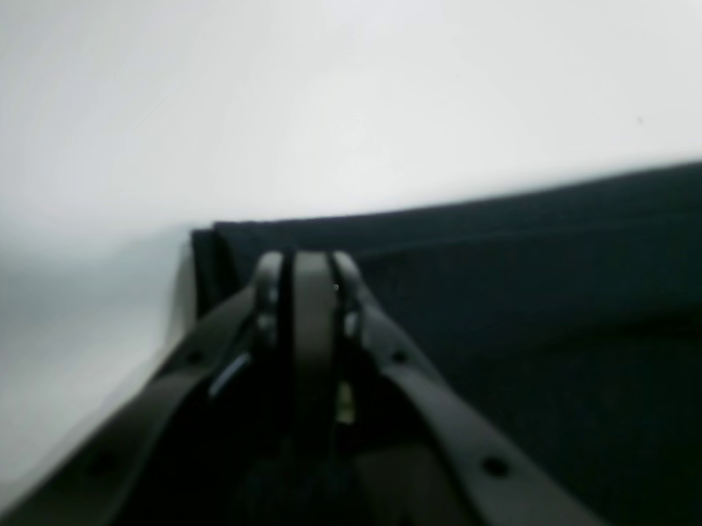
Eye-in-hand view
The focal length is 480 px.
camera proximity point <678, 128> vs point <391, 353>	point <391, 353>
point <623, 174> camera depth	246 mm
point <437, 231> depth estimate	205 mm
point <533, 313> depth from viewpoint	207 mm
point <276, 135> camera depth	211 mm
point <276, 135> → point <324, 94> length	29 mm
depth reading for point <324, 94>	219 mm
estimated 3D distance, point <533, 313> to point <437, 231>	52 mm
